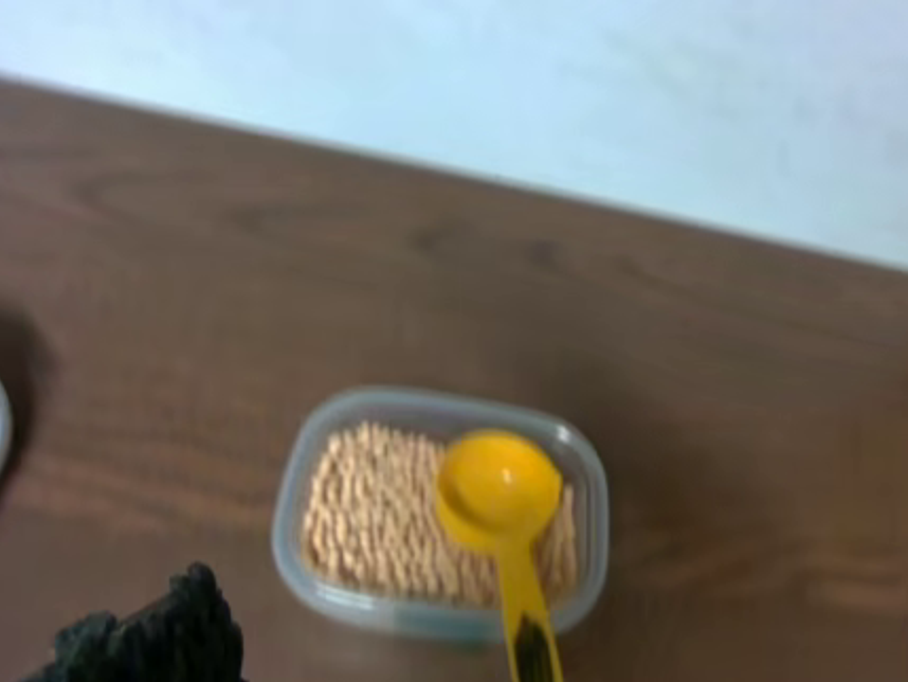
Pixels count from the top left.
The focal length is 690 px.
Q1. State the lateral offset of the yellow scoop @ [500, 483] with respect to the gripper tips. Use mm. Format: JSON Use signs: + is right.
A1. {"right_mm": -32}

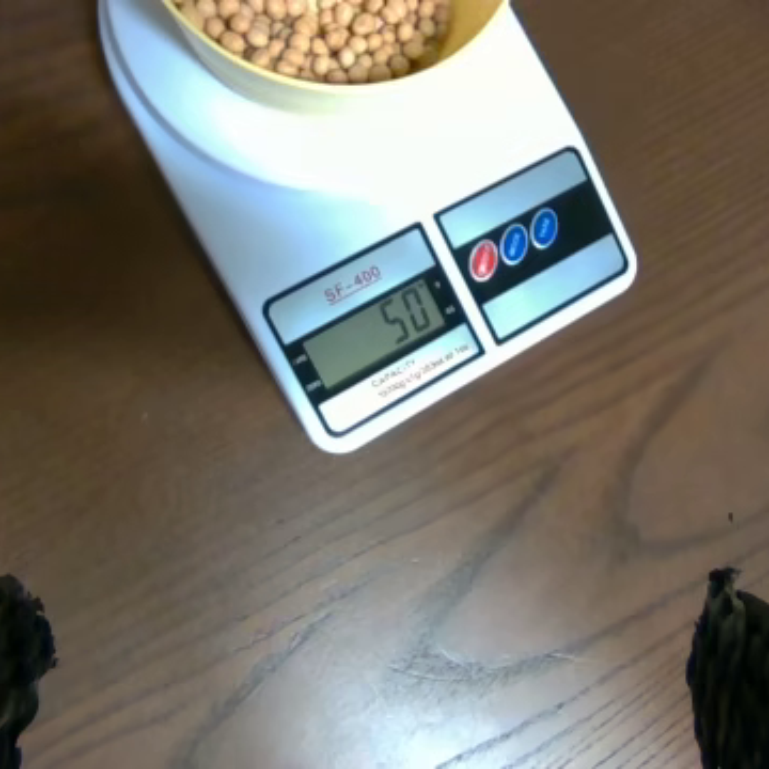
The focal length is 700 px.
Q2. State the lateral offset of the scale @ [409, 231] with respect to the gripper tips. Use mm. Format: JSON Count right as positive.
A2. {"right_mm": 12}

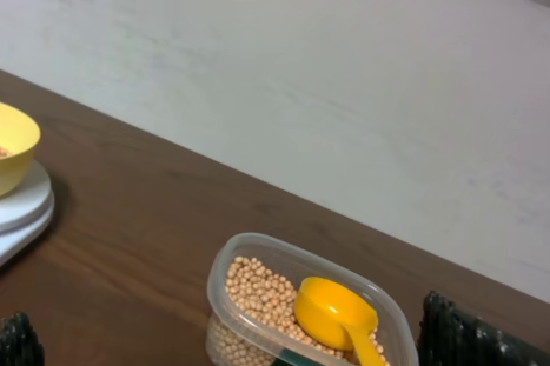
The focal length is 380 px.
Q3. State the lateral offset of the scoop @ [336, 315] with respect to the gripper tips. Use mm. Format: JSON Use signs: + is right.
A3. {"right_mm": 88}

